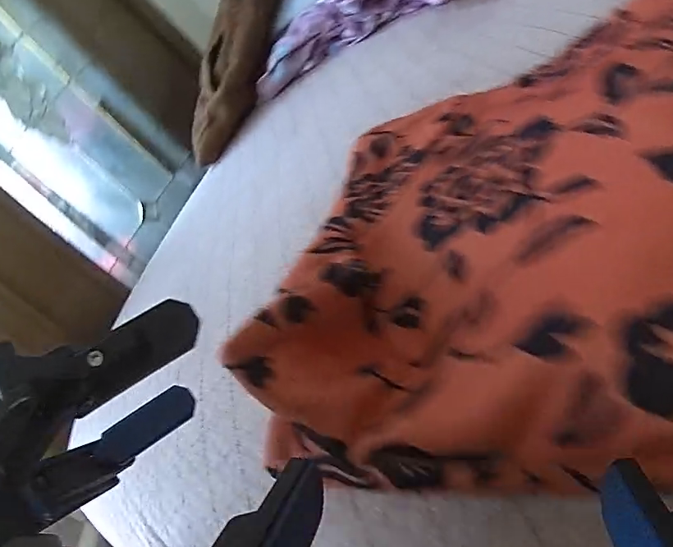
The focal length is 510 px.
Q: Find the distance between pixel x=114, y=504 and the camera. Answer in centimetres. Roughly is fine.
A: About 41 centimetres
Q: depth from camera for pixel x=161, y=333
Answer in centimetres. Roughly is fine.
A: About 17 centimetres
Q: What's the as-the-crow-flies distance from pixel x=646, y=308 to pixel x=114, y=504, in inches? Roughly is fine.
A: About 18 inches
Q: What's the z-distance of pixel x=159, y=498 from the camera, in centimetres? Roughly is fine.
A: About 35 centimetres
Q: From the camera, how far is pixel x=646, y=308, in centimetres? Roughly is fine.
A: About 12 centimetres
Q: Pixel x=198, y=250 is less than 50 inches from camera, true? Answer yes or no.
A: Yes
